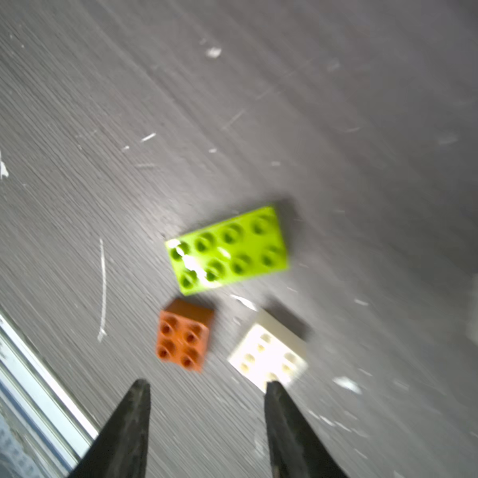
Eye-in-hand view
In the camera image, which way does the gripper travel when it goes straight from the orange square @ column 185, row 341 over to the white square @ column 269, row 355: left or right?
Answer:
Right.
After the wrist spins the camera half a turn around its viewing axis, where would the orange square @ column 185, row 341 be relative to the white square @ column 269, row 355: left or right?
Answer:
Right.
